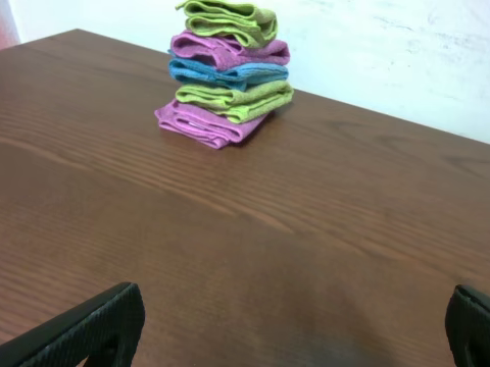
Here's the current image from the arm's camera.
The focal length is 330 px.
The left-right offset of the cloth at (241, 106) with respect to the end effector is 0.066 meters to the left.
Moving straight along its axis, the tool tip reaches the level of the cloth at (241, 106) after 0.354 meters.
